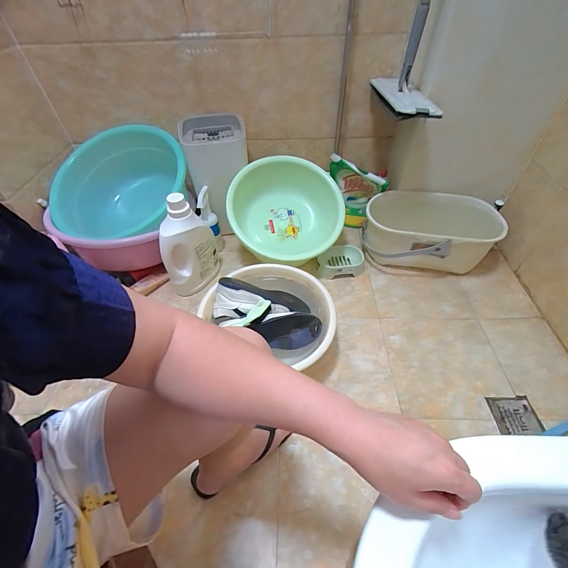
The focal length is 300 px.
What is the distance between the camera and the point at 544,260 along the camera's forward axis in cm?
84.2

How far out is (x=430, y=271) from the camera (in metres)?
1.003

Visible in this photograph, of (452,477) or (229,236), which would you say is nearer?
(452,477)

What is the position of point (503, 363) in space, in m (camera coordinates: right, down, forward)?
(0.573, 0.207, 0.783)

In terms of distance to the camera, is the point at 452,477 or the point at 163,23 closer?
the point at 452,477

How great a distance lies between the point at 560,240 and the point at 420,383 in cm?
52.9

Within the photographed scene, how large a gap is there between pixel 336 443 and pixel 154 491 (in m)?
0.289

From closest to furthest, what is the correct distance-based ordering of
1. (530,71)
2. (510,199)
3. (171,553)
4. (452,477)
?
(452,477) < (171,553) < (530,71) < (510,199)

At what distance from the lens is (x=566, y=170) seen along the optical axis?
77.7cm

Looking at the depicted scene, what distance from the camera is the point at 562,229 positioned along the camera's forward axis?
787 mm

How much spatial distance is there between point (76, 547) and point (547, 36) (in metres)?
1.224

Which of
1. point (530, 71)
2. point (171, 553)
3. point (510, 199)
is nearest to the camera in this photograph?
point (171, 553)

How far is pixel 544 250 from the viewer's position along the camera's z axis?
840mm

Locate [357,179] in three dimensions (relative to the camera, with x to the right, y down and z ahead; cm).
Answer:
(26.2, -37.0, 106.4)

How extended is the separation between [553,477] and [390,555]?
190 millimetres

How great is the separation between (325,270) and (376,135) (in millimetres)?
504

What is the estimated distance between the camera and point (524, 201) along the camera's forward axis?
910 millimetres

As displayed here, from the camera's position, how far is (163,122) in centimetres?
100.9

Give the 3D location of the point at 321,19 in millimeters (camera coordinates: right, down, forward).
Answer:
(98, -699, 795)

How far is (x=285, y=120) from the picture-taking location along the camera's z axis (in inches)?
42.27

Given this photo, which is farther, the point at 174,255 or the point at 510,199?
the point at 510,199

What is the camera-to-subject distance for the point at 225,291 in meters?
0.794

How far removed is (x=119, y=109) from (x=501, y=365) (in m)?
1.351
